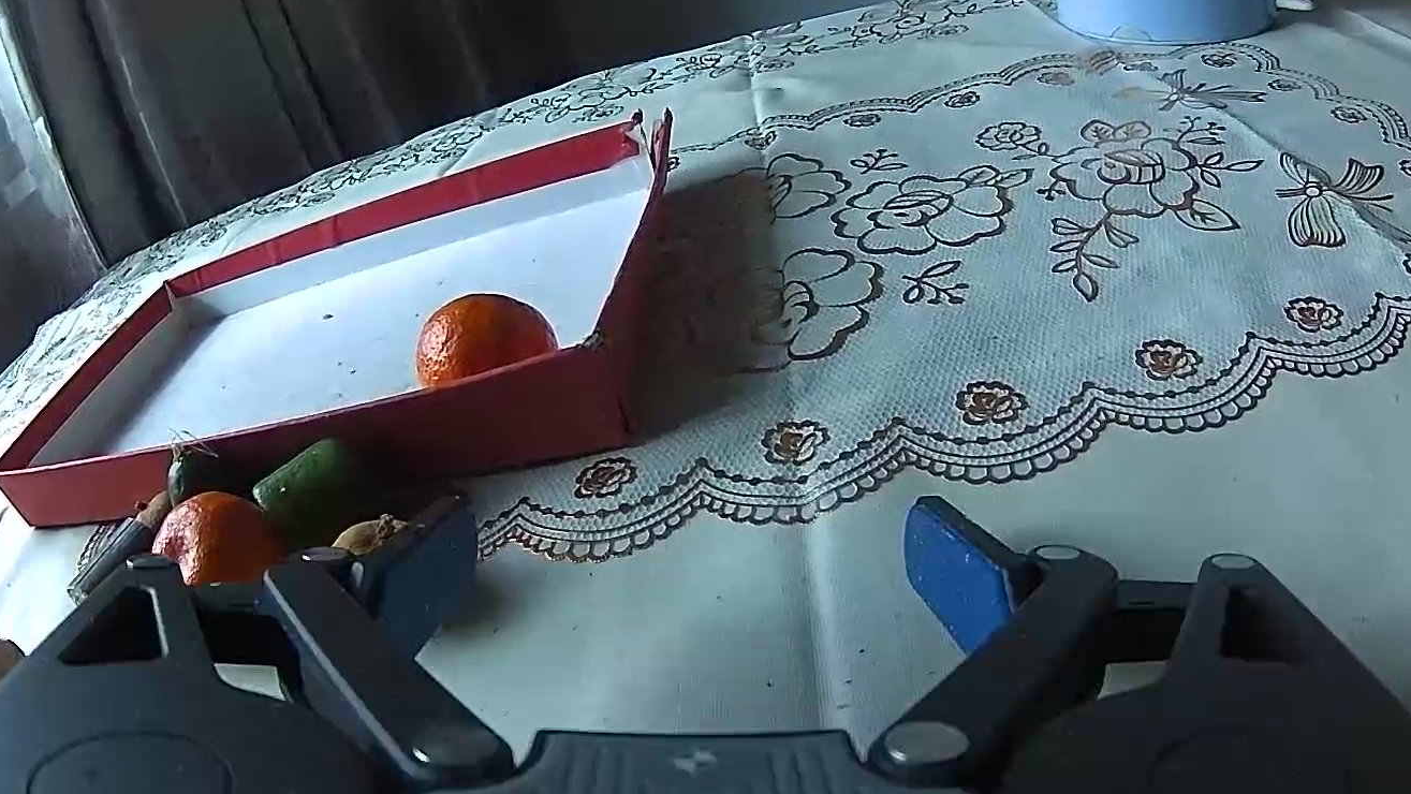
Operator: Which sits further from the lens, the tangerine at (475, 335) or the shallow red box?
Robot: the shallow red box
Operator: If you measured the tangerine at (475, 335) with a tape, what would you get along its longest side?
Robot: 3.8 cm
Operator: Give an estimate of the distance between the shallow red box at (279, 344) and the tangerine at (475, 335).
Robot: 19.0 cm
